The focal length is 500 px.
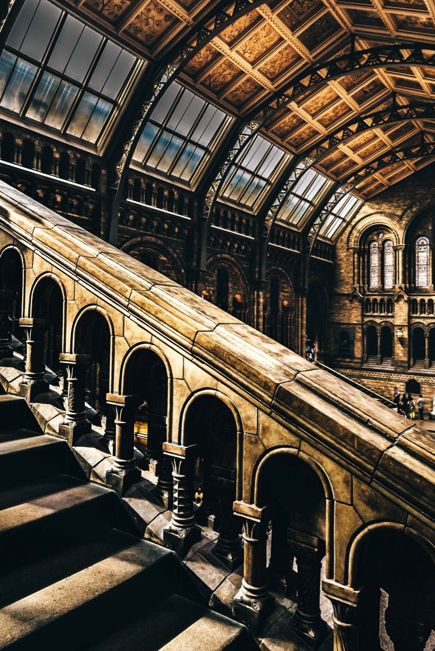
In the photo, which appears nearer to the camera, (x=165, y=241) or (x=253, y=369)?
(x=253, y=369)

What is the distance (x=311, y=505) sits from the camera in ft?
6.42

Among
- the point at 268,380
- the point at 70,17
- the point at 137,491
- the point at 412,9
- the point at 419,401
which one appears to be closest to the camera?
the point at 268,380

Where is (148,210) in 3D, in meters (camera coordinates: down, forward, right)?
(-3.56, 15.07, -2.14)

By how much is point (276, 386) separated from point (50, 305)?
5.51 ft

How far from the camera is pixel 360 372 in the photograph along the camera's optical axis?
29.1 m

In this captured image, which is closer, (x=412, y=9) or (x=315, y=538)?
(x=315, y=538)

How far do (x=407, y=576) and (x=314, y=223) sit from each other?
25.1 metres

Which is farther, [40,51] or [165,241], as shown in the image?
[165,241]

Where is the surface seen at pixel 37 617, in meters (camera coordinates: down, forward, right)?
(0.97, 1.77, -0.61)

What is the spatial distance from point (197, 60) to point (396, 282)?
19058mm

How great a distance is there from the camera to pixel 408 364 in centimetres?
2843

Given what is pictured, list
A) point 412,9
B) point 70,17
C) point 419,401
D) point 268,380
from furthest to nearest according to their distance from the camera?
point 419,401 > point 412,9 > point 70,17 > point 268,380

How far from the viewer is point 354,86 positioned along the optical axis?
58.6ft

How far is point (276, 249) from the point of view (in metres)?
23.1

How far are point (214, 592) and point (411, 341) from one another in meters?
28.4

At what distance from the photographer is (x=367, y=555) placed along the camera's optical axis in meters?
1.79

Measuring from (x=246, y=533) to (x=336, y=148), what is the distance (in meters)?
21.0

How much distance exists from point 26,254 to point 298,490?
6.28ft

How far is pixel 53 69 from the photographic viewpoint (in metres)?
11.1

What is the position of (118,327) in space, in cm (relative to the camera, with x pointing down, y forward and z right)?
(0, 238, -48)

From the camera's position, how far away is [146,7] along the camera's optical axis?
1127 cm

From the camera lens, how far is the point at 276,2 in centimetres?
1246
